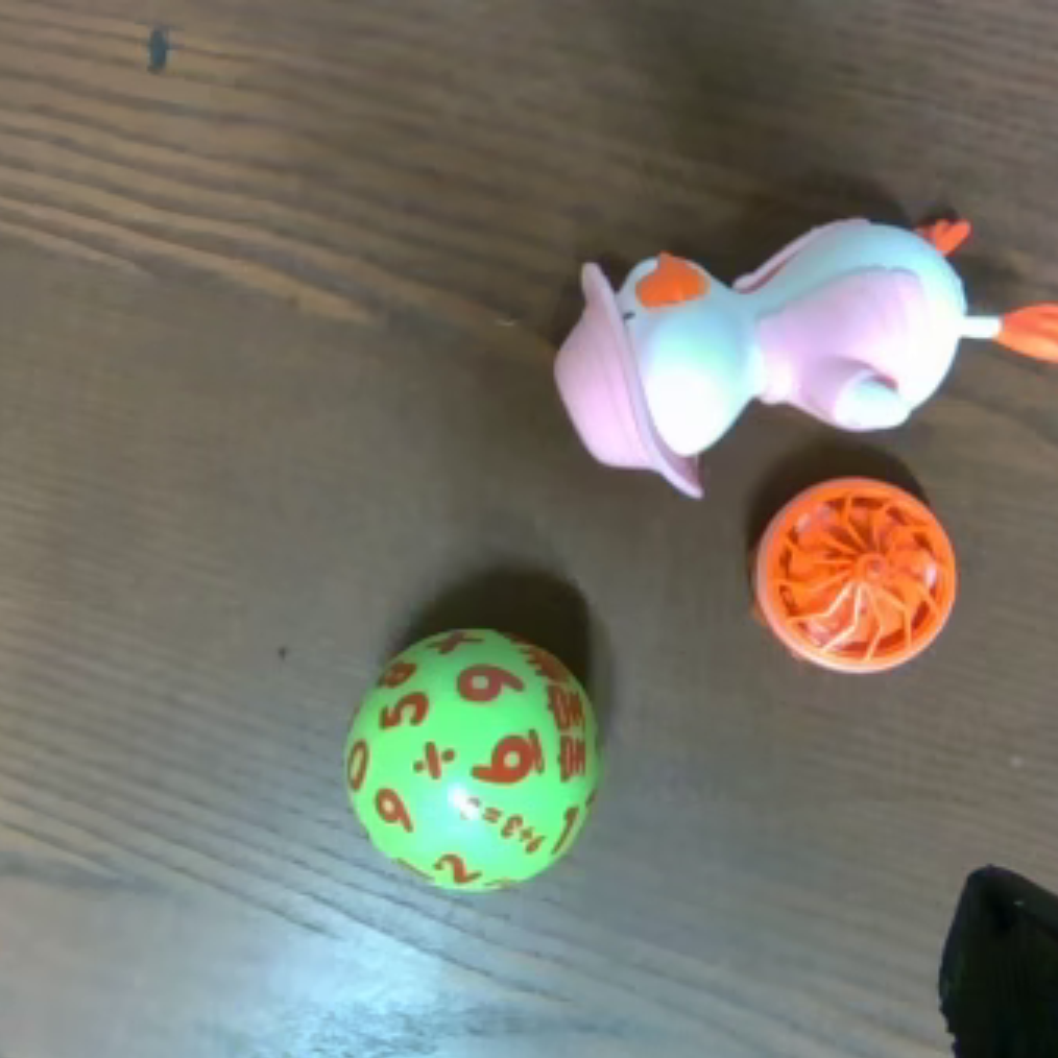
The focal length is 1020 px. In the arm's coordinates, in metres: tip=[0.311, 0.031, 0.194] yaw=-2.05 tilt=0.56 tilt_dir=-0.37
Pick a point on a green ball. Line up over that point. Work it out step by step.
Green ball: pixel (474, 752)
Spot straight below the gripper: (477, 769)
Offset right in the image: about -0.001 m
Offset up in the image: about 0.004 m
Image right, in the arm's axes = (cos(yaw), sin(yaw)) = (cos(-2.05), sin(-2.05)) = (-0.461, -0.887)
Image up, in the arm's axes = (-sin(yaw), cos(yaw)) = (0.887, -0.461)
Move = offset right * image right + offset up * image up = -0.001 * (-0.461, -0.887) + 0.004 * (0.887, -0.461) = (0.004, -0.001) m
New position = tip + move = (0.311, 0.031) + (0.004, -0.001) = (0.315, 0.030) m
Length of the move = sqrt(0.004^2 + (-0.001)^2) = 0.004 m
Lined up before moving (within 0.02 m)? 0.004 < 0.02, so yes
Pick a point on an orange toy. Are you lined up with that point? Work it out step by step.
Orange toy: pixel (856, 561)
Spot straight below the gripper: (477, 769)
Offset right in the image: about 0.099 m
Offset up in the image: about 0.052 m
Image right, in the arm's axes = (cos(yaw), sin(yaw)) = (cos(-2.05), sin(-2.05)) = (-0.461, -0.887)
Image up, in the arm's axes = (-sin(yaw), cos(yaw)) = (0.887, -0.461)
Move = offset right * image right + offset up * image up = 0.099 * (-0.461, -0.887) + 0.052 * (0.887, -0.461) = (0.000, -0.112) m
New position = tip + move = (0.311, 0.031) + (0.000, -0.112) = (0.311, -0.081) m
Length of the move = sqrt(0.000^2 + (-0.112)^2) = 0.112 m
Lined up (within 0.02 m)? 0.112 >= 0.02, so no
